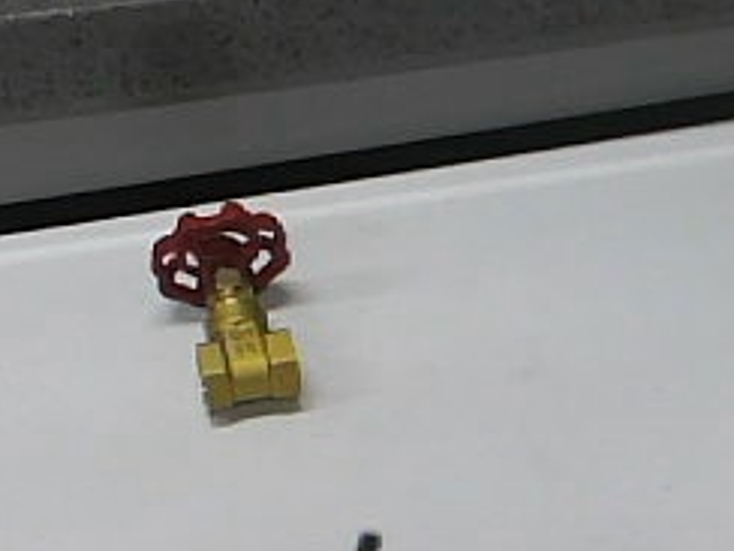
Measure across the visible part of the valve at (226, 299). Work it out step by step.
Physical size: about 7.1 cm
Endpoints: (213, 214), (243, 401)
Size in pixels = sqrt((243 - 213)^2 + (401 - 214)^2) = 189 px
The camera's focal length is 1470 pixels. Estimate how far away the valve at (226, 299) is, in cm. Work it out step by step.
Distance from the camera = focal length * physical size / size in pixels = 1470 * 7.1 / 189 = 55.2 cm
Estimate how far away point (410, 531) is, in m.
0.477
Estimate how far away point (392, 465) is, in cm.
50.0
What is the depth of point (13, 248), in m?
0.602
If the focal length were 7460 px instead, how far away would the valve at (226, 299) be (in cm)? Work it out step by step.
Distance from the camera = focal length * physical size / size in pixels = 7460 * 7.1 / 189 = 280.2 cm
